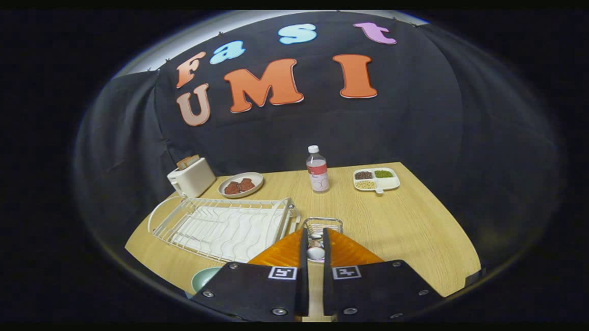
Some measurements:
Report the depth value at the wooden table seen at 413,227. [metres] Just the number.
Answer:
0.312
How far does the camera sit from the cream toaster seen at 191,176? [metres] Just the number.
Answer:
0.621
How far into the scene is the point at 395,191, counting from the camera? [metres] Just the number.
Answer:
0.457
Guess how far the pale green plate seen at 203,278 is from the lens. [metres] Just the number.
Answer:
0.228
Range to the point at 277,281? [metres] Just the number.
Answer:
0.060
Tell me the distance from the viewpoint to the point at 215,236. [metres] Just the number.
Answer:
0.408
